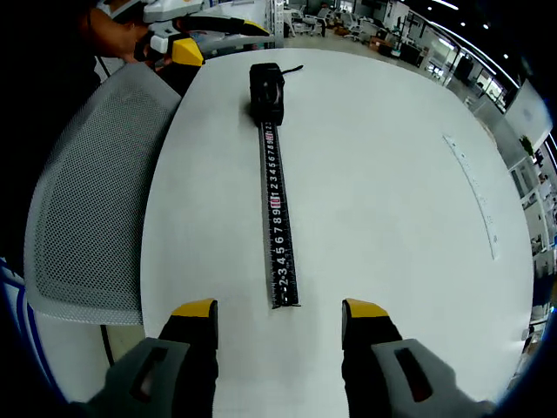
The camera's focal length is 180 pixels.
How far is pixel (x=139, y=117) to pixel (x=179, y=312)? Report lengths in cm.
approximately 34.4 centimetres
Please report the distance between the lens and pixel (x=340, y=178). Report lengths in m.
approximately 0.215 metres
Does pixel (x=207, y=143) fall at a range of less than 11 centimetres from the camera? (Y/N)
N
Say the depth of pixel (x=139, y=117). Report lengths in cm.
approximately 22.7 centimetres
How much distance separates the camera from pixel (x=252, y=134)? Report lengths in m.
approximately 0.243 metres
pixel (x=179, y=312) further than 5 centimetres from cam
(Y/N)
Y
